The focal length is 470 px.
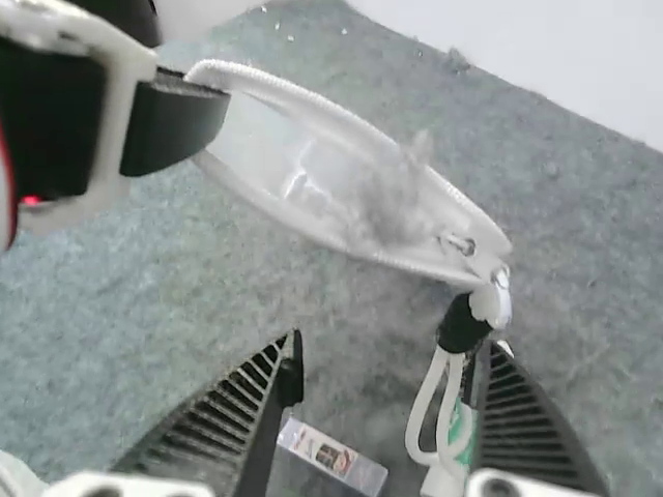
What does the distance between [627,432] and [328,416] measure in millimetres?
176

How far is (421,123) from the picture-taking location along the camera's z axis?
1.555ft

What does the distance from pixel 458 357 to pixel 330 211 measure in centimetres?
9.4

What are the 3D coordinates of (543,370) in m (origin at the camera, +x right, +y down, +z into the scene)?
(0.129, 0.078, 0.301)

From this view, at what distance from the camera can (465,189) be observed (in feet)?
1.346

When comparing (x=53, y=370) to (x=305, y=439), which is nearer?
(x=305, y=439)

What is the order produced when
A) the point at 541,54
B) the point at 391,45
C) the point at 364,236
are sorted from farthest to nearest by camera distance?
the point at 391,45 → the point at 541,54 → the point at 364,236

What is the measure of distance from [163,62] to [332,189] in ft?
1.653

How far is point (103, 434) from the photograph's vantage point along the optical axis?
0.276 m

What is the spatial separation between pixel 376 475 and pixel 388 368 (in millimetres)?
70

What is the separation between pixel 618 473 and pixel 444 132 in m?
0.320

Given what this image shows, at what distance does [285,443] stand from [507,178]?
295 millimetres

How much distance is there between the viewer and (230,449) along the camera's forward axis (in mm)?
84

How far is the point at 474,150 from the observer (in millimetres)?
445

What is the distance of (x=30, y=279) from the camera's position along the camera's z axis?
352 millimetres

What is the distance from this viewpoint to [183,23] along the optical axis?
1.107 meters

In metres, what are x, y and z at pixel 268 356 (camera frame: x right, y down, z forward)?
(-0.018, 0.027, 0.118)

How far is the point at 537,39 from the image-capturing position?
18.69 inches

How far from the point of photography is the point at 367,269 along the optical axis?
13.79 inches

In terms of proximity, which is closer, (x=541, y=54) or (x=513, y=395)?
(x=513, y=395)

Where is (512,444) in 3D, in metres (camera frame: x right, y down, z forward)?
(0.031, 0.036, 0.085)

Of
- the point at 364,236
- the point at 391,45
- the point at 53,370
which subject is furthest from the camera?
the point at 391,45

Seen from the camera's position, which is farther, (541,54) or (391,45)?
(391,45)
